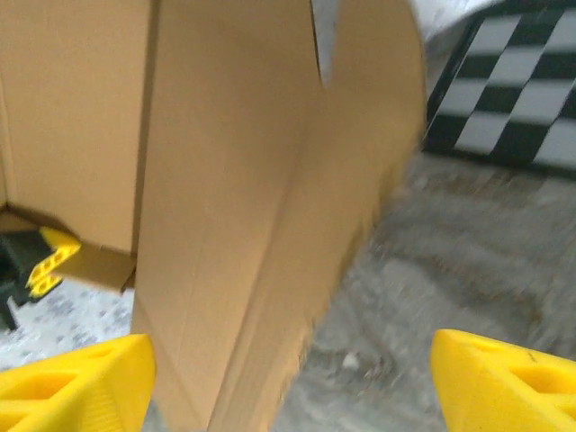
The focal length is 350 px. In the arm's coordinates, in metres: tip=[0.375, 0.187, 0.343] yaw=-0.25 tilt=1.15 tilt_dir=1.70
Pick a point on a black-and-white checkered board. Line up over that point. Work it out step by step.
Black-and-white checkered board: at (513, 81)
Going straight down, the gripper lands at: (530, 406)
Offset right in the picture: about 0.095 m, ignoring height (the point only appears left of the landing spot because of the viewpoint)
Offset up in the picture: about 0.292 m
Picture right, in the arm's axes = (cos(yaw), sin(yaw)) = (cos(-0.25), sin(-0.25)) = (0.969, -0.247)
Picture up, in the arm's axes = (-sin(yaw), cos(yaw)) = (0.247, 0.969)
Move = offset right * picture right + offset up * picture up = 0.095 * (0.969, -0.247) + 0.292 * (0.247, 0.969) = (0.164, 0.259) m
Goal = tip + move = (0.375, 0.187) + (0.164, 0.259) = (0.539, 0.446) m
Length of the move = sqrt(0.164^2 + 0.259^2) = 0.307 m
Lined up before moving (within 0.02 m)? 0.307 >= 0.02, so no
